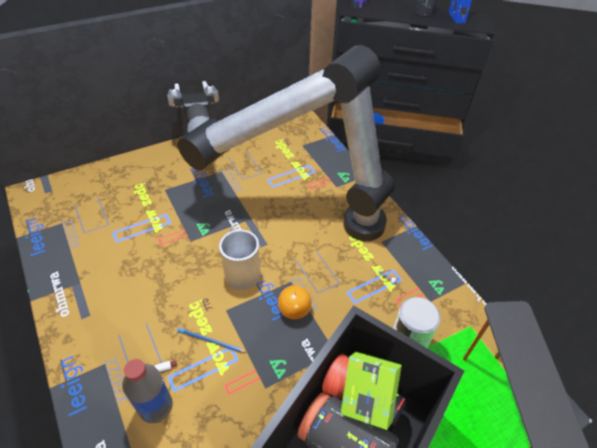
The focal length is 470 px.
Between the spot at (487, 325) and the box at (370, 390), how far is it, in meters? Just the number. 0.258
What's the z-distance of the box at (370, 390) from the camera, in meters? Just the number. 0.679
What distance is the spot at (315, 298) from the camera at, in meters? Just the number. 0.993
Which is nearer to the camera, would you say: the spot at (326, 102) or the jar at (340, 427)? jar at (340, 427)
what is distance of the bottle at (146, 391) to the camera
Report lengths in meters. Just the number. 0.743
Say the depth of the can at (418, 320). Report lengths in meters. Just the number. 0.835
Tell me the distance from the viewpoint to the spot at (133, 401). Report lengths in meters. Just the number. 0.754
